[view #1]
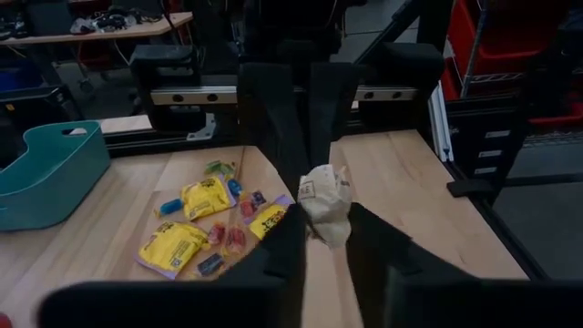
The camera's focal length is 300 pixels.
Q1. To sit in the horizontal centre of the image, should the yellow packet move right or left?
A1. right

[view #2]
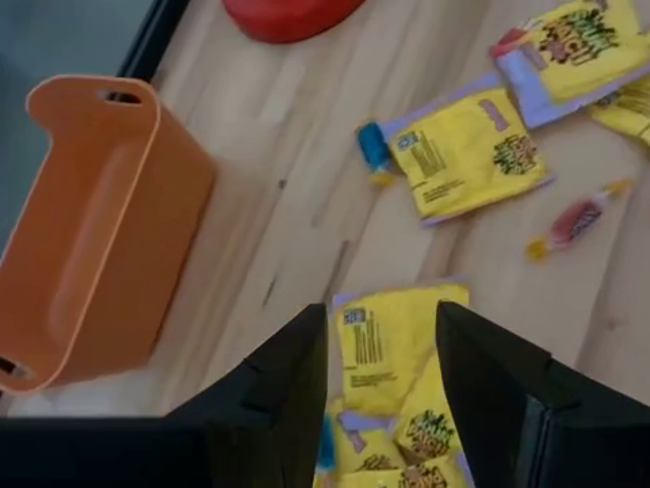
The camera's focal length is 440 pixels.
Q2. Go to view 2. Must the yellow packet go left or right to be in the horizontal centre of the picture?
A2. left

